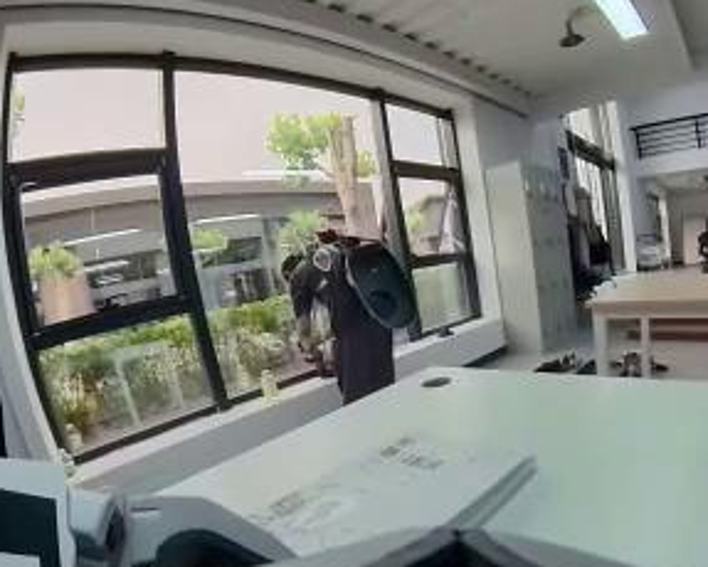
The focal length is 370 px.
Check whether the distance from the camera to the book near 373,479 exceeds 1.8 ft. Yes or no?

No.

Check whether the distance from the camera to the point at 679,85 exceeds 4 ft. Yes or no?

Yes.

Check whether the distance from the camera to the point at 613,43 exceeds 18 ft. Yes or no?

No.

